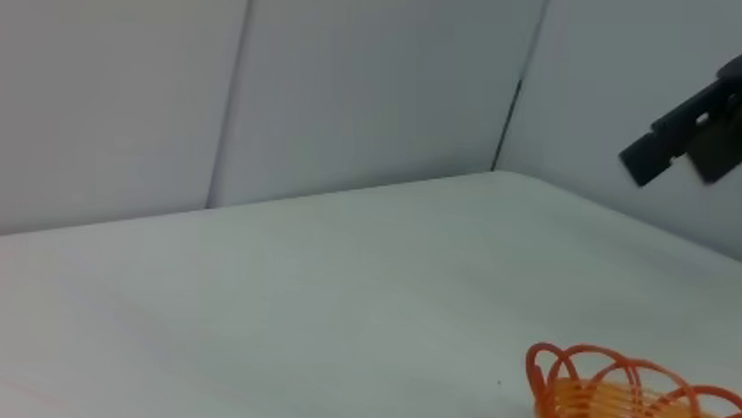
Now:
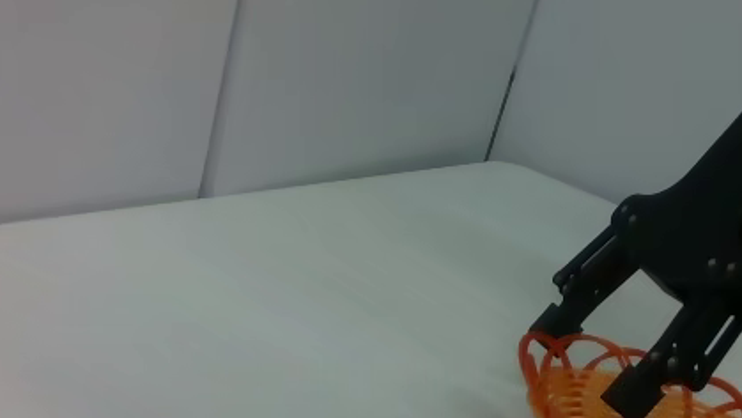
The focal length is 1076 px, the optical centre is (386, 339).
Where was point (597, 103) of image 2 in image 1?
[604, 113]
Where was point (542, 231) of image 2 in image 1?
[549, 240]
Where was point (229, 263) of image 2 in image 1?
[237, 273]
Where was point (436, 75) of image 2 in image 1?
[443, 85]
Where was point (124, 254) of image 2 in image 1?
[133, 264]
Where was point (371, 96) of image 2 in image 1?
[378, 106]
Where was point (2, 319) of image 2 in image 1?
[12, 330]
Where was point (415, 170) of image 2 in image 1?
[422, 180]
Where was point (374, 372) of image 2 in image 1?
[382, 383]
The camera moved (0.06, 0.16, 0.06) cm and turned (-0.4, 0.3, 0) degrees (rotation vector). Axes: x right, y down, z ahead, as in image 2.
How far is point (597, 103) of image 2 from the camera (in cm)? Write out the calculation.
Same point in image 1: (604, 113)
Lens distortion: small
With the camera's turn undone = (604, 113) rotated by (0.4, -0.3, 0) degrees = (598, 105)
Parallax in y = 105 - 103 = 2 px, too small to triangulate
Estimated depth ≈ 88.2 cm
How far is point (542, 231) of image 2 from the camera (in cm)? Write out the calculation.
Same point in image 1: (549, 240)
Lens distortion: small
With the camera's turn undone = (549, 240) rotated by (0.4, -0.3, 0) degrees = (543, 232)
Parallax in x = 543 - 542 = 1 px, too small to triangulate
Estimated depth ≈ 75.4 cm
